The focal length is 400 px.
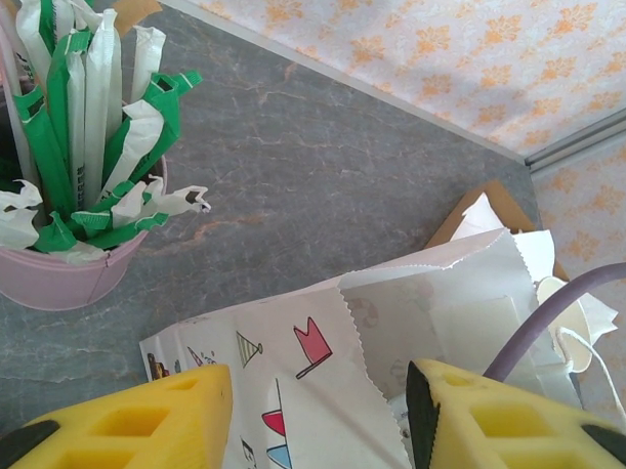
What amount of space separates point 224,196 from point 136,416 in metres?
0.370

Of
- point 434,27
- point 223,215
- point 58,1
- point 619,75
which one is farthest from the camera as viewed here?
point 619,75

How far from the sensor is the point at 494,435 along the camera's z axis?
71 millimetres

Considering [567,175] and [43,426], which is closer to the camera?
[43,426]

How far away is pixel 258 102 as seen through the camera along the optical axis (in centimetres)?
49.6

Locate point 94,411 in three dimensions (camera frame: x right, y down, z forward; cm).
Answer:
(-3.8, 3.0, 6.9)

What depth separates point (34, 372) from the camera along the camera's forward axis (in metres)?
0.299

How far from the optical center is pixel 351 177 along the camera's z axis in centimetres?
53.9

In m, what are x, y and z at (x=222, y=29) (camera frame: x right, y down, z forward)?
(-0.116, -0.265, 0.514)

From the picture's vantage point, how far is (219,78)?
0.477m

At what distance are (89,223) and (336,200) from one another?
375 mm

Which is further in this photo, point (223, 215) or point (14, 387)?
point (223, 215)

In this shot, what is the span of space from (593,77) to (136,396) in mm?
809

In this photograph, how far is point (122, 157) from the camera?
0.611 feet

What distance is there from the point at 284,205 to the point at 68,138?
284 mm

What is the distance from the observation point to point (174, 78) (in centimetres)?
21.4

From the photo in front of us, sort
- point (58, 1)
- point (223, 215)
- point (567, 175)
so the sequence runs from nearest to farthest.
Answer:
point (58, 1) → point (223, 215) → point (567, 175)

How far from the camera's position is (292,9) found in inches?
20.73

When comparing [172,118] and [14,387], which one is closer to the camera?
[172,118]

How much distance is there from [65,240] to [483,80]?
2.208ft

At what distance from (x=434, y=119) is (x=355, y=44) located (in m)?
0.225

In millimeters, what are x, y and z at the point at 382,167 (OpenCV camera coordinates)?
(100, -97, 580)

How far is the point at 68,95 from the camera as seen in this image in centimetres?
17.9
